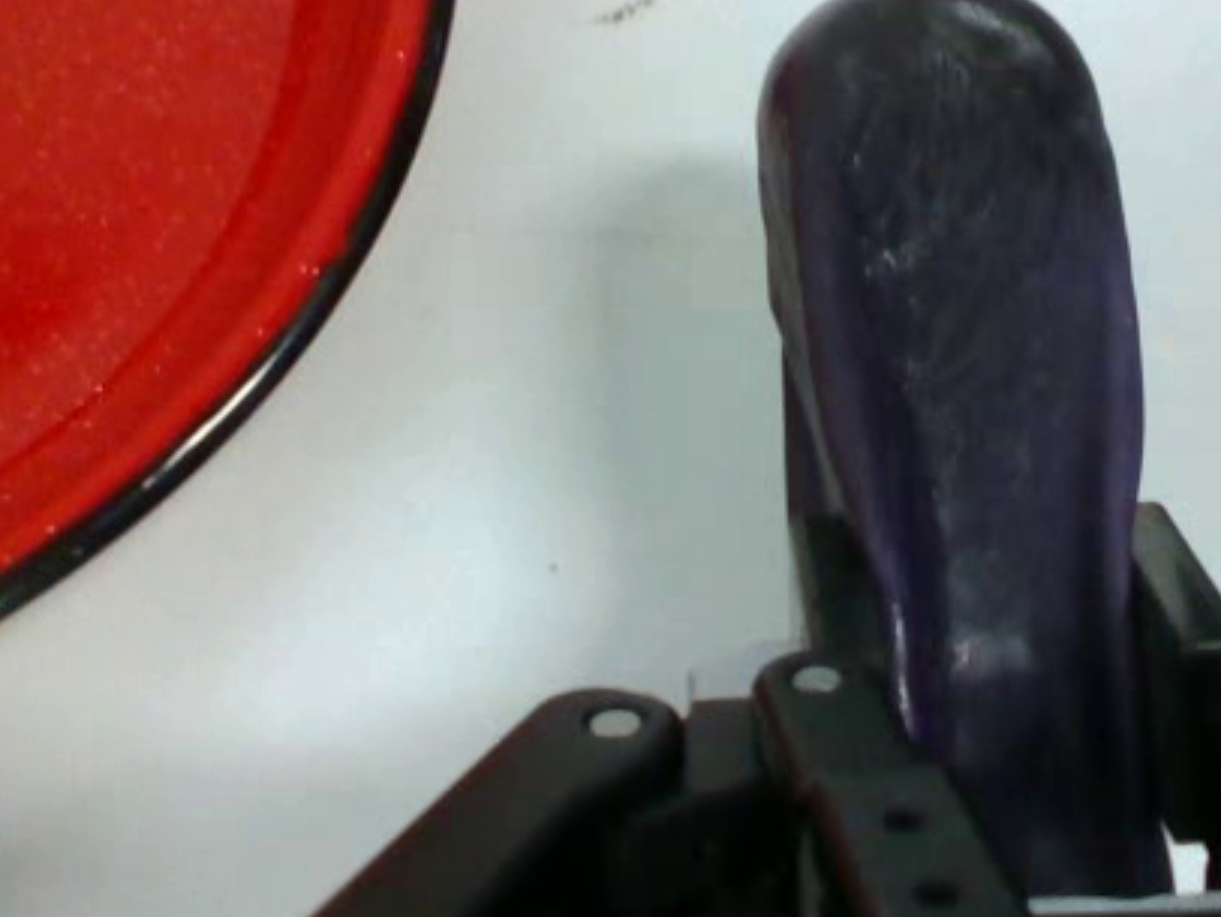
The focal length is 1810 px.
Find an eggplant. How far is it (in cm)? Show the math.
Position in the image: (963, 407)
Edges: (813, 457), (1142, 417)
Size in the image = √((1142 − 813)² + (457 − 417)²) = 331 px
Actual size ≈ 3.3 cm
Depth = focal length × actual size / size in the image = 1810 × 3.3 / 331 = 18.0 cm
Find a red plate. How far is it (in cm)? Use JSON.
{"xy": [31, 136], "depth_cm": 25.3}
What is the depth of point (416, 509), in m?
0.245
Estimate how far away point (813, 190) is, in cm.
18.3
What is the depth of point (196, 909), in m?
0.226
